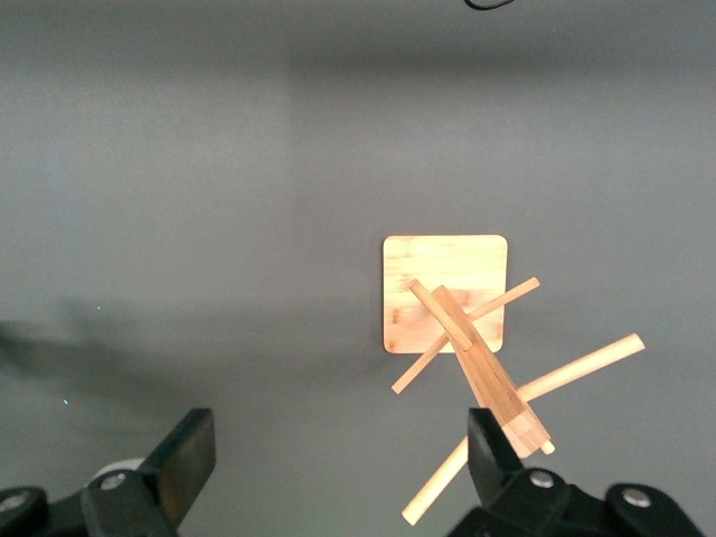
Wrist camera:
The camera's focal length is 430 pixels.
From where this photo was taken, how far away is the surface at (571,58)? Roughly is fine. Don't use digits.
five hundred thirty-one millimetres

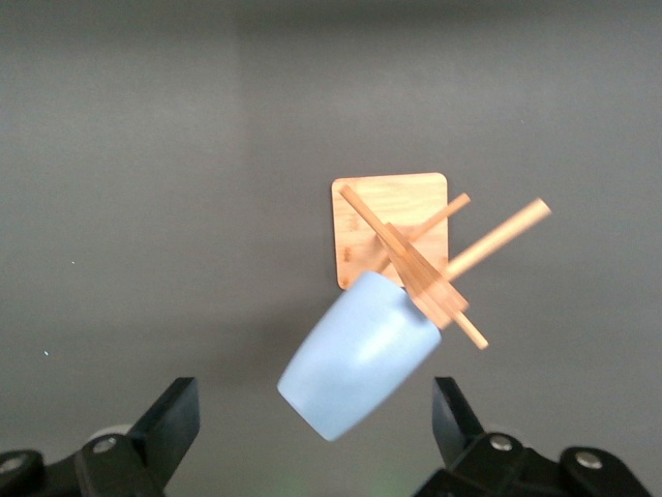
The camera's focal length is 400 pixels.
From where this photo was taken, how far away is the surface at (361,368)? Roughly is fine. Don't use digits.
two hundred sixty millimetres

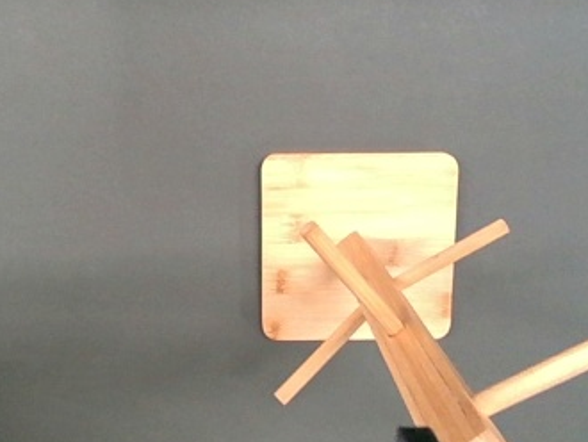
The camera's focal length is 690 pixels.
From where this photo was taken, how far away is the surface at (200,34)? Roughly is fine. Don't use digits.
five hundred fifty-three millimetres

